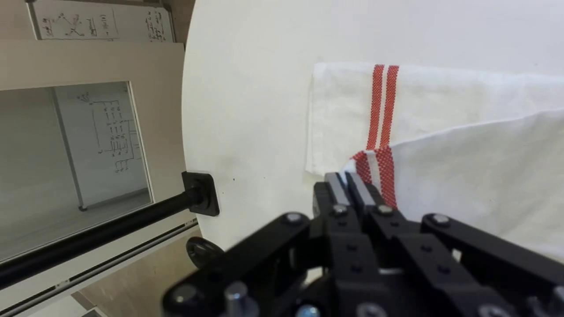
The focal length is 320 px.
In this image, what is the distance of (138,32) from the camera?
1211 millimetres

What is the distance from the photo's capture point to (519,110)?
0.263m

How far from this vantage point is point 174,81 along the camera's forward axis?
1322mm

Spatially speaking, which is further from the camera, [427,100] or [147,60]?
[147,60]

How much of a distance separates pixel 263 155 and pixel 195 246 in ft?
0.489

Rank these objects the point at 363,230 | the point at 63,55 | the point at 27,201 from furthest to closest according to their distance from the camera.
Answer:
1. the point at 27,201
2. the point at 63,55
3. the point at 363,230

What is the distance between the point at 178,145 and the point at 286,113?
1.080m

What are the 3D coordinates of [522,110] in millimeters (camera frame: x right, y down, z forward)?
(195, -39, 262)

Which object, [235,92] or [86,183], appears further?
[86,183]

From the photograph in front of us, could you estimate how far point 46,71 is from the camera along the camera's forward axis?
100.2 centimetres

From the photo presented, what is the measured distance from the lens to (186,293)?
0.279 ft

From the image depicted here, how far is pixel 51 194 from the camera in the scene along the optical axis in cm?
119.6

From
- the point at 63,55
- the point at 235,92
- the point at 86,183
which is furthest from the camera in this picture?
the point at 86,183

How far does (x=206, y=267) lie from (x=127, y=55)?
1.267 meters

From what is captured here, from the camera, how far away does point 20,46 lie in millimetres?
947

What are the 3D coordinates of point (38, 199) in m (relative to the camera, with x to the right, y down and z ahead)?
(-0.883, 0.146, 1.174)

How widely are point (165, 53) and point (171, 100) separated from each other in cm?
18.2

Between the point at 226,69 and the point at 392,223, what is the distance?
379 mm

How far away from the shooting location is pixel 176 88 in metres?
1.330

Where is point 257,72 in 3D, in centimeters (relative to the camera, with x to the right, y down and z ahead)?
(-3.2, -11.3, 42.0)

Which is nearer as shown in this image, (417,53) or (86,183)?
(417,53)

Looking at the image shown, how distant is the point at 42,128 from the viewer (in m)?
1.126

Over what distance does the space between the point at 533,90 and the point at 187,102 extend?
0.433 m
